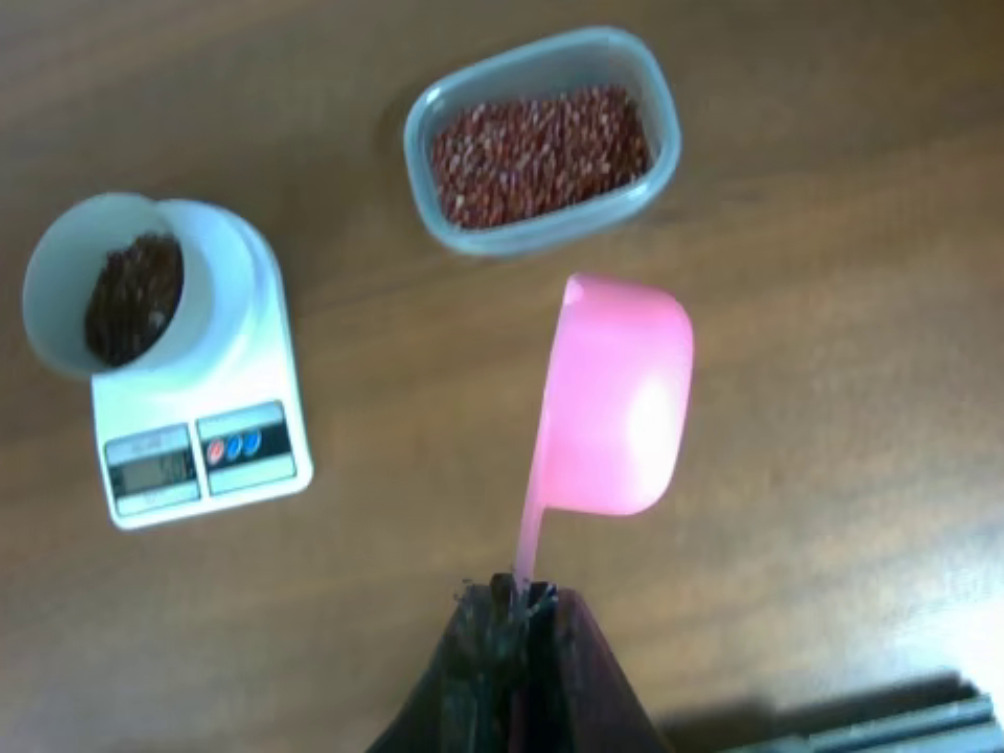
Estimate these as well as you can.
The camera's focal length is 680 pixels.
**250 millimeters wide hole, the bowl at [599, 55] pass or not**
yes

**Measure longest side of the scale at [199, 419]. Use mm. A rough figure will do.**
218 millimeters

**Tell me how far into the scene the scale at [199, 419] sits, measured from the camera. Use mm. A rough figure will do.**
472 millimeters

